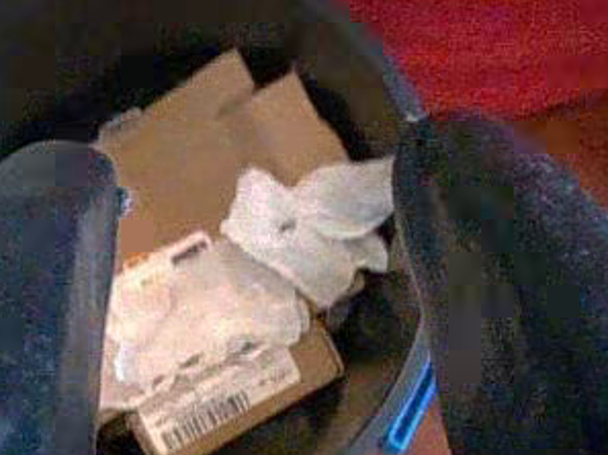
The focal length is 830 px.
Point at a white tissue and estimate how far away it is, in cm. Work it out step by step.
Location: (308, 232)
Edges: (235, 242), (374, 232)
Apparent size = sqrt((374 - 235)^2 + (242 - 232)^2) = 139 px
True size: about 8.0 cm
Distance from the camera = focal length * true size / apparent size = 830 * 8.0 / 139 = 47.8 cm
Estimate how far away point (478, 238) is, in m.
0.07
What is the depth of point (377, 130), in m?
0.42
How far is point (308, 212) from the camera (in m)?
0.46
